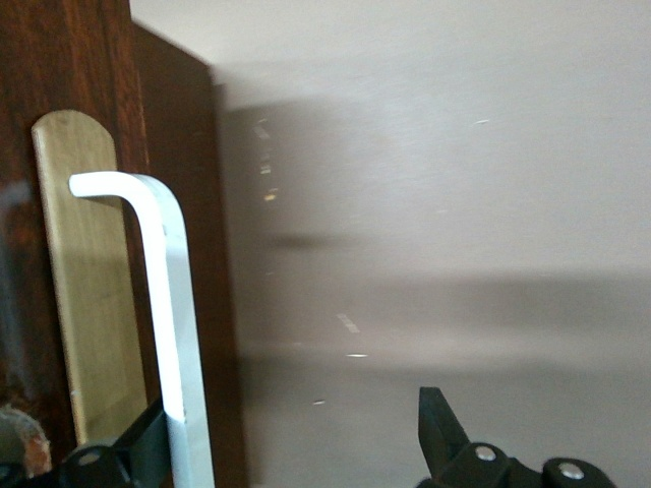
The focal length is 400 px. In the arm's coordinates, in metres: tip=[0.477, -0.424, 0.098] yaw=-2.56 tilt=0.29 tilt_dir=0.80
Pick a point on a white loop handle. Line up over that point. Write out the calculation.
White loop handle: pixel (168, 325)
Going straight down, the gripper lands at: (357, 318)
Offset right in the picture ≈ -0.027 m
Offset up in the picture ≈ 0.045 m
Picture right, in the arm's axes = (cos(yaw), sin(yaw)) = (cos(-2.56), sin(-2.56)) = (-0.836, -0.549)
Picture up, in the arm's axes = (-sin(yaw), cos(yaw)) = (0.549, -0.836)
Move = offset right × picture right + offset up × picture up = -0.027 × (-0.836, -0.549) + 0.045 × (0.549, -0.836) = (0.047, -0.023) m
Target = tip + move = (0.477, -0.424) + (0.047, -0.023) = (0.524, -0.447) m
Distance to move = √(0.047² + (-0.023)²) = 0.052 m
Lined up before the move (within 0.02 m)? 0.052 ≥ 0.02, so no
